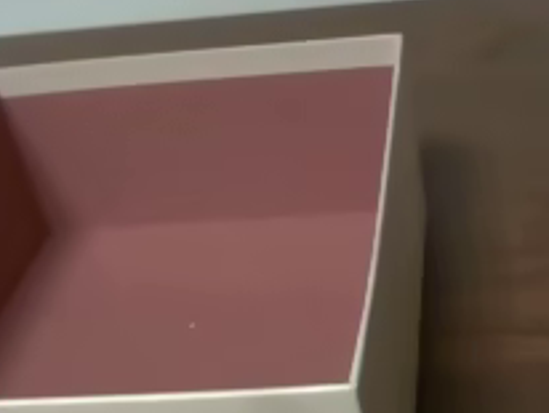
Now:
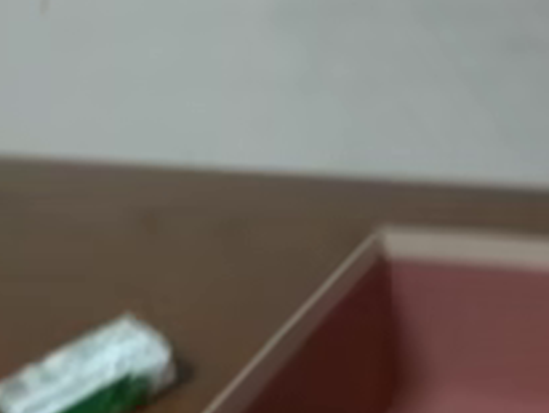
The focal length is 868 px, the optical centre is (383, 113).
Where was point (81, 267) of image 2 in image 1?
out of view
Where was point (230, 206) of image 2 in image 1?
out of view
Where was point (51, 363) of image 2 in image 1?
out of view
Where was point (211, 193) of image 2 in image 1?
out of view
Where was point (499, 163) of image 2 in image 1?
out of view
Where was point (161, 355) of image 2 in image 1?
out of view
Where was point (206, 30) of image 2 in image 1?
out of view
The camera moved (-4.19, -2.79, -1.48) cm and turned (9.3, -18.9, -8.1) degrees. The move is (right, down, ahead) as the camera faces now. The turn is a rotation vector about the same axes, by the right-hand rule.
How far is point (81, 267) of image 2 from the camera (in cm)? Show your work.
Match in image 1: out of view, so can't triangulate
Depth by eye ≈ 65.3 cm
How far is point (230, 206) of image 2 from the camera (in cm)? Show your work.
Match in image 1: out of view, so can't triangulate
Depth by eye ≈ 71.9 cm
